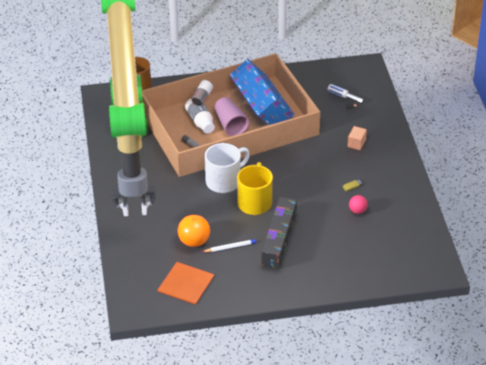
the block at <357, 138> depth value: 3.43 meters
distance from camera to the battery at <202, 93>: 3.49 meters
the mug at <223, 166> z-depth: 3.29 meters
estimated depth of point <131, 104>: 3.01 meters
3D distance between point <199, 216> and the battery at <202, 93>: 0.42 meters
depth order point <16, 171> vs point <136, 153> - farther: point <16, 171>
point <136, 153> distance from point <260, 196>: 0.35 meters
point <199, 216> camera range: 3.20 meters
